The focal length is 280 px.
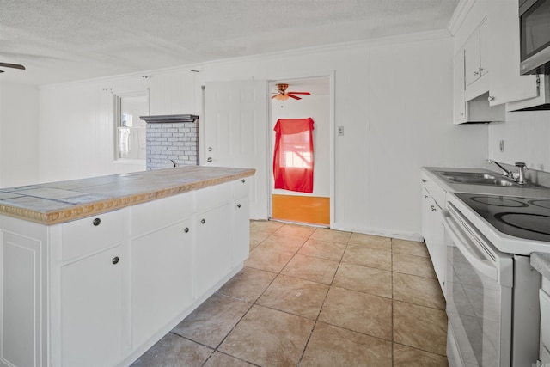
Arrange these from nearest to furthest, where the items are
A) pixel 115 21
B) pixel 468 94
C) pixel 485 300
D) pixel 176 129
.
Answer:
pixel 485 300
pixel 468 94
pixel 115 21
pixel 176 129

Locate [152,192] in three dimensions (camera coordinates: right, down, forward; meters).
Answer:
(-0.62, 0.05, 1.42)

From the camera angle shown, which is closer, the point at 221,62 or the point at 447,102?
the point at 447,102

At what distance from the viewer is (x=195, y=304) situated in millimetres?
1909

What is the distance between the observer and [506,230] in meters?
0.88

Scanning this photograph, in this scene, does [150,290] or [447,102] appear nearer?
[150,290]

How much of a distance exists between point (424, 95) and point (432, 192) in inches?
56.2

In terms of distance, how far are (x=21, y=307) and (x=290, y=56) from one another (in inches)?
148

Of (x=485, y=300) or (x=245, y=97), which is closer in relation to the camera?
(x=485, y=300)

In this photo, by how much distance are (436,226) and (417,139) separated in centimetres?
147

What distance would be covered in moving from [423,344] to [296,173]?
16.2 feet

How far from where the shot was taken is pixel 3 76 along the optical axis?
536cm

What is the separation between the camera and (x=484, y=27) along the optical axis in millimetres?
2047

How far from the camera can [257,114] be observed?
4.06 metres

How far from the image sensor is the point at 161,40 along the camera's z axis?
140 inches

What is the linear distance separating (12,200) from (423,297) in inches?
98.2

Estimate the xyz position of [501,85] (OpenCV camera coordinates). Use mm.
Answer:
(1361, -589, 1680)

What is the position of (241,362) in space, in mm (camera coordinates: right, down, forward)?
(-174, 941, 1472)

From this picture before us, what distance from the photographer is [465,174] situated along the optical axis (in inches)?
102

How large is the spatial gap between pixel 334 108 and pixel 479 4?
174 centimetres

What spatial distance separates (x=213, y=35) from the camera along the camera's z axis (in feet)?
11.1

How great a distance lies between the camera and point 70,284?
1062mm

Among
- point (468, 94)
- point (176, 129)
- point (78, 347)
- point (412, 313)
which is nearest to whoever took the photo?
point (78, 347)
